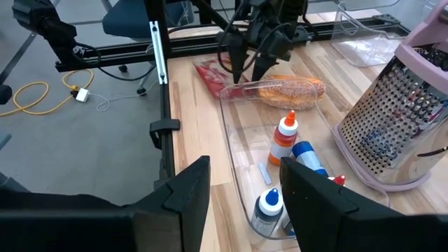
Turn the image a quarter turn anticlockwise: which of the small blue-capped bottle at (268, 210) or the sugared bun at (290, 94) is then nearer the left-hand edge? the sugared bun
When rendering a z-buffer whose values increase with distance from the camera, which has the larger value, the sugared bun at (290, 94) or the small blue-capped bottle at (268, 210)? the sugared bun
